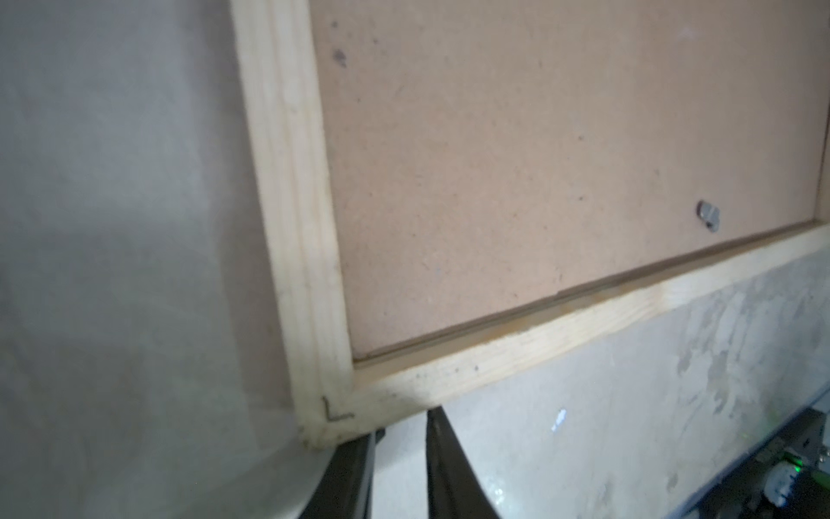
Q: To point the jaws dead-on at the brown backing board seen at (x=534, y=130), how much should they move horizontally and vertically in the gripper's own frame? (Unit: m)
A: 0.049 m right, then 0.077 m up
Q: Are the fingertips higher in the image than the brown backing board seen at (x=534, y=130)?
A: no
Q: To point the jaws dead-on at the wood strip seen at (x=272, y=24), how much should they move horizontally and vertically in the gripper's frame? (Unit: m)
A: 0.026 m left, then 0.100 m up
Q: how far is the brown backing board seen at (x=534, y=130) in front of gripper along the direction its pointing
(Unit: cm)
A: ~4.9 cm
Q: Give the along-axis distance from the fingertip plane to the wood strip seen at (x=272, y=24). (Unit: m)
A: ~0.014 m
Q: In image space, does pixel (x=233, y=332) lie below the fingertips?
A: no
